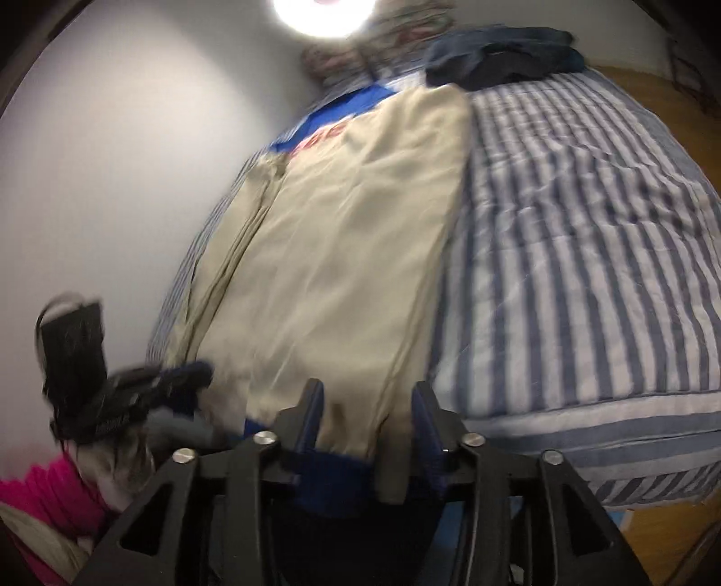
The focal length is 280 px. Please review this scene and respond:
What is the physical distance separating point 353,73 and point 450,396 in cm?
134.2

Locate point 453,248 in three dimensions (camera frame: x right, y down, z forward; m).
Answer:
(0.071, -0.047, 0.207)

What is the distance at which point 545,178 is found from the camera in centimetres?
17.5

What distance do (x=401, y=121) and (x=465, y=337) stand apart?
299 millimetres

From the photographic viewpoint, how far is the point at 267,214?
0.383 metres

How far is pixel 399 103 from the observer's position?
1.051 ft

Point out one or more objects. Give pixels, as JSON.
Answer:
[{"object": "jacket", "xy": [342, 270]}, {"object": "white wall", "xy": [112, 157]}]

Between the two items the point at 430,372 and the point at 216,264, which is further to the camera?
the point at 216,264

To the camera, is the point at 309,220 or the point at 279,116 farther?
the point at 279,116

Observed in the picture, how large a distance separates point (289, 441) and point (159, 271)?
2.412 feet

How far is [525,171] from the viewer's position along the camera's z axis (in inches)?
7.51

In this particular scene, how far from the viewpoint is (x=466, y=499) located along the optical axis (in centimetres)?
5.9

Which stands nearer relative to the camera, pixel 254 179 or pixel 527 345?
pixel 527 345

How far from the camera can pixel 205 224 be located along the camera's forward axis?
1.937 ft

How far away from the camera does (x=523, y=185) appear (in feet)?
0.614

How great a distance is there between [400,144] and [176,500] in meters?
0.353

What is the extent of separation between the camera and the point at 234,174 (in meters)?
0.755

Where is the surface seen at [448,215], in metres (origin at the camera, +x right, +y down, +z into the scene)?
(0.067, -0.073, 0.203)
